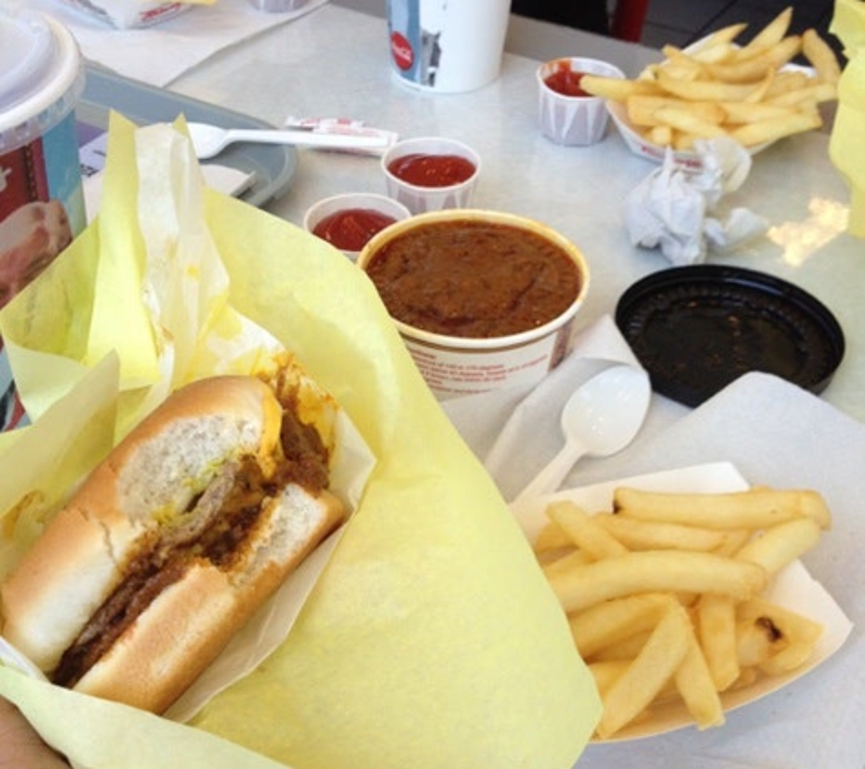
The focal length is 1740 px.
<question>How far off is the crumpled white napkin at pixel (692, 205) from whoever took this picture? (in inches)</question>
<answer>around 38 inches</answer>
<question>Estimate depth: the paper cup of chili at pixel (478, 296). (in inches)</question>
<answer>around 34 inches</answer>
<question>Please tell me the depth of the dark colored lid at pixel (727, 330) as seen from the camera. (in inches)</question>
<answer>around 37 inches</answer>
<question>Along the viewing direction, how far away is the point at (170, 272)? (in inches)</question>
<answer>around 29 inches</answer>
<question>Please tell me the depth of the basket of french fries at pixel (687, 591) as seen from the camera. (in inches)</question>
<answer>around 30 inches</answer>
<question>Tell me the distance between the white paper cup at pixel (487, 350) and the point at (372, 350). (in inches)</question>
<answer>around 5 inches</answer>
